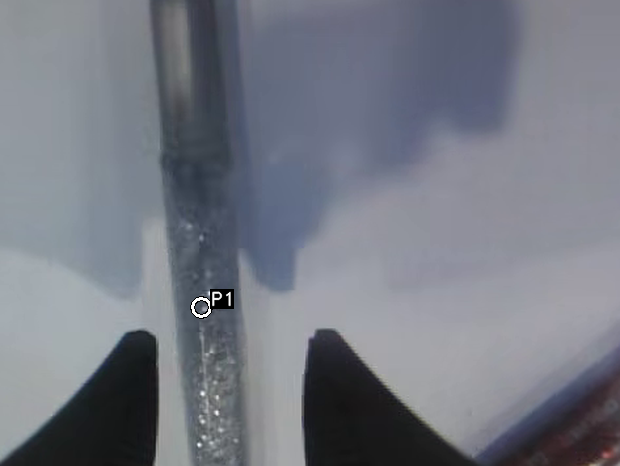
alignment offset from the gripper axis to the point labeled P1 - 0.007 m left, then 0.003 m up.
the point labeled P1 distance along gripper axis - 0.020 m.
